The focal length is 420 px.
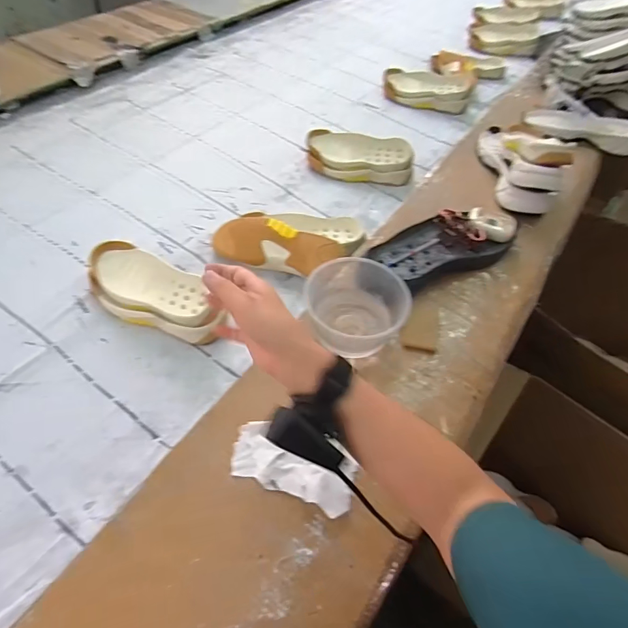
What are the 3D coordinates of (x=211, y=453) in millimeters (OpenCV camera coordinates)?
(-116, 158, 470)

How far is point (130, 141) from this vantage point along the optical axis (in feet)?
2.88

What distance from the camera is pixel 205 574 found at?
39.9 cm

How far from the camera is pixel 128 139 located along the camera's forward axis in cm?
88.1

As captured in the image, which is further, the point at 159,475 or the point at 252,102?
the point at 252,102

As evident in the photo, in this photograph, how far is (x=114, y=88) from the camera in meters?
1.00

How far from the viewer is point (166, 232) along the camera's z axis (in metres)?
0.73

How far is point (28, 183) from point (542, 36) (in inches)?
57.44

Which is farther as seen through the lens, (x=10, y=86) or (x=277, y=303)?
(x=10, y=86)

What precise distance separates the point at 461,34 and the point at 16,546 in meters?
1.62

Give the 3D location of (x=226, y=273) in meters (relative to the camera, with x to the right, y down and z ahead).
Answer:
(-0.088, -0.040, 0.417)

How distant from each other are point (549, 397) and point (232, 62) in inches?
46.29

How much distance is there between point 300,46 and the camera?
1.26 metres

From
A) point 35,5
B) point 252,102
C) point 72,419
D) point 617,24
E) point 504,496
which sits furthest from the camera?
point 35,5

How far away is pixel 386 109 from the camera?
3.488ft

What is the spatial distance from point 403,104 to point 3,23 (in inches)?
79.90

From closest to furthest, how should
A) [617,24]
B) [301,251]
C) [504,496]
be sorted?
[504,496] < [301,251] < [617,24]

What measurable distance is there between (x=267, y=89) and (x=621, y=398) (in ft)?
3.59

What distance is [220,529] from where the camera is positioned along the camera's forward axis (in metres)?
0.43

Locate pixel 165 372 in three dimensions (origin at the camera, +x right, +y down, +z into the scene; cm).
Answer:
(-20.1, 7.9, 56.2)

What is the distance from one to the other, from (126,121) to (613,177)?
126.9 cm

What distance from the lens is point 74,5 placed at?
2001 millimetres

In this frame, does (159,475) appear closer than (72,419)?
Yes
